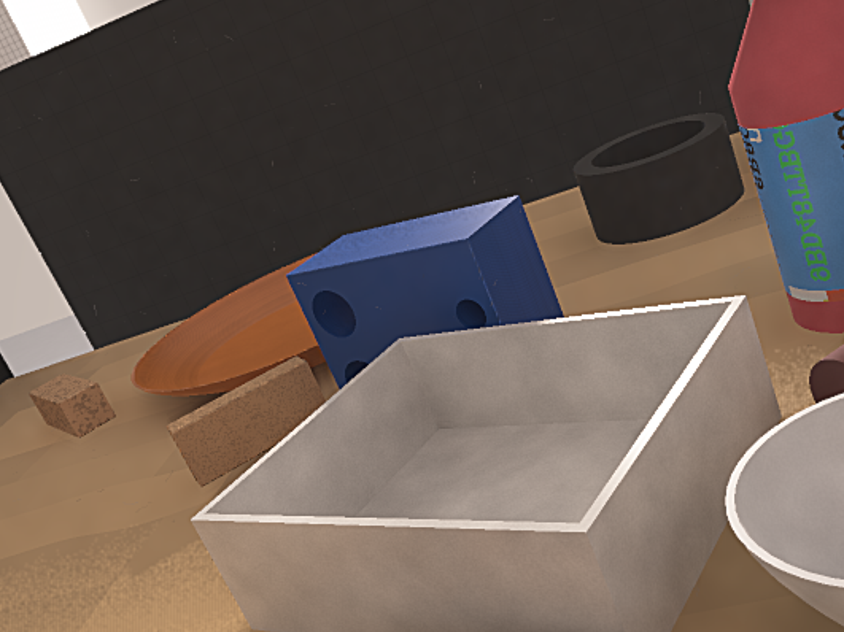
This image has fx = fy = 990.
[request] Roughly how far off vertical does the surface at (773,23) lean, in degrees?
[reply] 31°
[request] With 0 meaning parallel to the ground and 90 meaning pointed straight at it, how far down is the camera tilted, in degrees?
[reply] 17°
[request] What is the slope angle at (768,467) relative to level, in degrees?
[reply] 69°
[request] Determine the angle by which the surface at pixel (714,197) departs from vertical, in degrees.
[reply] 0°
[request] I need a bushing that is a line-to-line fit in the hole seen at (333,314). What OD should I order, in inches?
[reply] 1 in
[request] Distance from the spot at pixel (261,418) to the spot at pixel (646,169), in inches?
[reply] 11 in
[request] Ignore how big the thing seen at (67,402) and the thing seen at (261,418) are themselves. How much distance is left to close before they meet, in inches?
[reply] 8 in
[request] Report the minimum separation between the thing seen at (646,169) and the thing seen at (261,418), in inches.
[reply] 9 in
